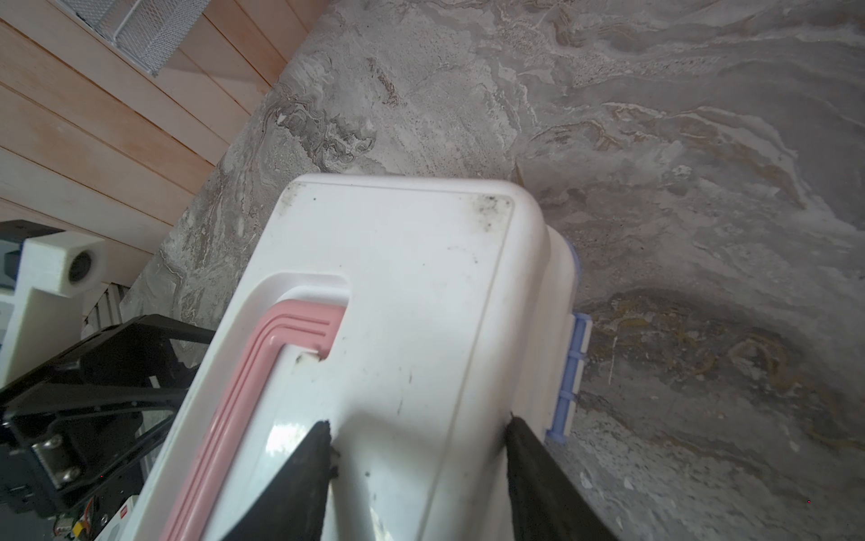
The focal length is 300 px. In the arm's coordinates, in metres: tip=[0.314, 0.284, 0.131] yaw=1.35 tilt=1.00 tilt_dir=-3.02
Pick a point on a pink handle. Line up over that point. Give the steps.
Pink handle: at (302, 323)
Spot straight below the gripper: (408, 437)
Offset right in the image ≈ -0.047 m
Offset up in the image ≈ 0.040 m
Image right, in the arm's axes = (cos(yaw), sin(yaw)) = (cos(1.35), sin(1.35)) = (0.219, 0.976)
Image up, in the arm's axes = (-sin(yaw), cos(yaw)) = (-0.976, 0.219)
Move = offset right × image right + offset up × image up = -0.047 × (0.219, 0.976) + 0.040 × (-0.976, 0.219) = (-0.049, -0.037) m
New position = tip + move = (0.314, 0.284) + (-0.049, -0.037) = (0.265, 0.247) m
Length of the move = √((-0.049)² + (-0.037)²) = 0.061 m
Lined up before the move (within 0.02 m)? 0.061 ≥ 0.02, so no
